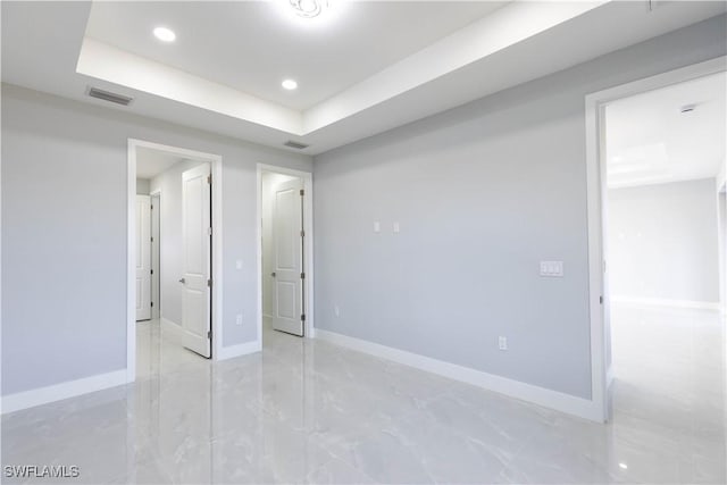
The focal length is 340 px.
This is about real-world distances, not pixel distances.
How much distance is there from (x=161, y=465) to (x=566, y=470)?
2.47m

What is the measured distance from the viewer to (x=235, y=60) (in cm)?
314

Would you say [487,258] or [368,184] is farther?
[368,184]

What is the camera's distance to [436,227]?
12.2ft

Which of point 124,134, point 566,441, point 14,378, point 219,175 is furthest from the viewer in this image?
point 219,175

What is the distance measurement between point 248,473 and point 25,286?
2.62 meters

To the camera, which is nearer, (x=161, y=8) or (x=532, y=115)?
(x=161, y=8)

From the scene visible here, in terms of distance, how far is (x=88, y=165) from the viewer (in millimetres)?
3297

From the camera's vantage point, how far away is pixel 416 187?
3941 mm

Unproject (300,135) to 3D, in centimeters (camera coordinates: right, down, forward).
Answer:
(-80, -136, 430)

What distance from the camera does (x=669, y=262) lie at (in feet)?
26.3

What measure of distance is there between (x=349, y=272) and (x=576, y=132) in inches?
121

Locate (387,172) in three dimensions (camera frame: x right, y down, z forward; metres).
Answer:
(0.31, -0.88, 4.26)

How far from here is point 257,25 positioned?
8.68 feet

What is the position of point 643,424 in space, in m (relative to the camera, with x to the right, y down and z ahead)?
(2.12, 1.38, 2.57)

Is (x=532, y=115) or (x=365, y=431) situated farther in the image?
(x=532, y=115)

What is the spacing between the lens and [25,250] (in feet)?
9.71

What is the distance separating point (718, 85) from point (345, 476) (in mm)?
4791

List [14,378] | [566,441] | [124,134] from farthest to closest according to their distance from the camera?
[124,134]
[14,378]
[566,441]

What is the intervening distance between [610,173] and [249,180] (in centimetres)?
737

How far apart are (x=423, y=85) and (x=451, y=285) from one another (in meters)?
1.98

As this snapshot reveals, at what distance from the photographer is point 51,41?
234 cm

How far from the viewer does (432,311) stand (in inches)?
148
